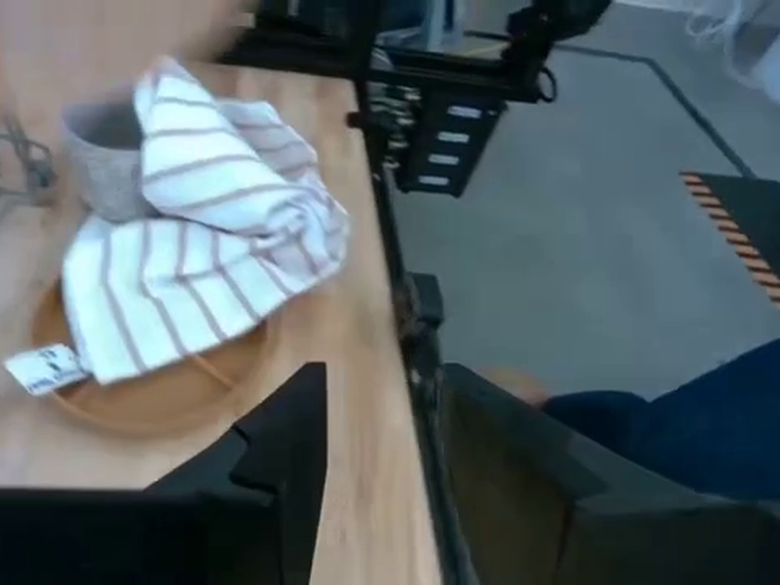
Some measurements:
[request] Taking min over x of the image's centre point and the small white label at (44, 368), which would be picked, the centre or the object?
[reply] the object
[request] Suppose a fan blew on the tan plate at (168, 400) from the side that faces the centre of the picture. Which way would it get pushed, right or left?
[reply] left
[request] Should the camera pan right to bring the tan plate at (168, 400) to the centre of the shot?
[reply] no
